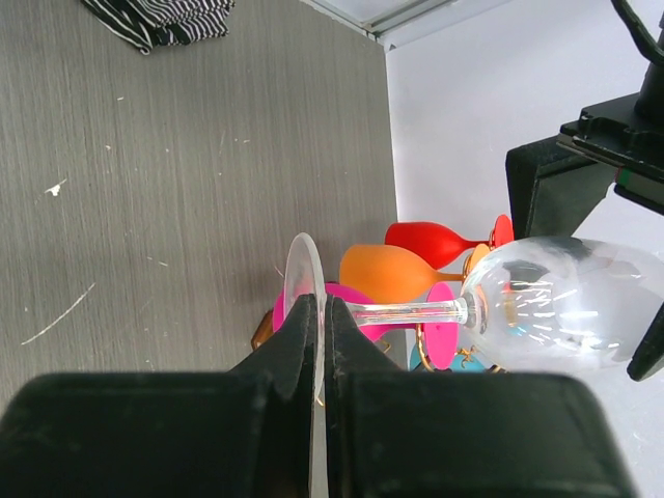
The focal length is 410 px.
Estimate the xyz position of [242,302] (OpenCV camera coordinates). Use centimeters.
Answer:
(-11.1, 6.4, 53.9)

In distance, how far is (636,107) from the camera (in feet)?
0.57

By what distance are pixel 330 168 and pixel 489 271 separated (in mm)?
521

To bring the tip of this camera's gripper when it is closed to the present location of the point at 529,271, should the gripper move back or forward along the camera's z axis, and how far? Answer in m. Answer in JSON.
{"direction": "forward", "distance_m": 0.035}

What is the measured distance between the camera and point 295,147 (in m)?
0.62

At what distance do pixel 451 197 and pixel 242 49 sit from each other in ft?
1.49

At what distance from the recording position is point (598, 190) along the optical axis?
8.75 inches

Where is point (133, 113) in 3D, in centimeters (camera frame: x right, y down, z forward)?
(-21.1, -15.3, 44.2)

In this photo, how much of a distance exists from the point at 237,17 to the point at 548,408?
0.63m

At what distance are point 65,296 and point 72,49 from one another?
0.24m

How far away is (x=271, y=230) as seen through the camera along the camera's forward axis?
0.58 metres

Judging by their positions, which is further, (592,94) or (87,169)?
(592,94)

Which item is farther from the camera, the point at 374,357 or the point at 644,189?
the point at 644,189

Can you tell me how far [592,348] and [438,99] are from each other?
2.306 ft

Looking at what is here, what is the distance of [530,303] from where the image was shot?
177mm

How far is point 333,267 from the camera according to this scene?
68.0cm

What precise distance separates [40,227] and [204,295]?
7.34 inches

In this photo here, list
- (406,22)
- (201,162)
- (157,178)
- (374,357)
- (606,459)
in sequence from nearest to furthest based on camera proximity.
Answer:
(606,459) → (374,357) → (157,178) → (201,162) → (406,22)

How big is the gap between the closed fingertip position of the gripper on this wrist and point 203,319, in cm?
38.2

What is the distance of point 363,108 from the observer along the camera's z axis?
0.76 m

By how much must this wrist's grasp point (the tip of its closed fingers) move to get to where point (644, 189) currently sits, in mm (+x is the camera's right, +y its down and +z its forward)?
(128, -43, 10)

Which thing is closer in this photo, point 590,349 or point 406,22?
point 590,349

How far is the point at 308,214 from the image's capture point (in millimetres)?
642

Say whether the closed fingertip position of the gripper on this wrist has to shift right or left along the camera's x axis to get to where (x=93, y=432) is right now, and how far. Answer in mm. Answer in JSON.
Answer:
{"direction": "left", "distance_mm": 16}

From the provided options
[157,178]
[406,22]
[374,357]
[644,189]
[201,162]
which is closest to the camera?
[374,357]

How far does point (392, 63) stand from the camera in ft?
2.76

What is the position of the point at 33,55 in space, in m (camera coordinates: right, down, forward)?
(-0.272, -0.185, 0.375)
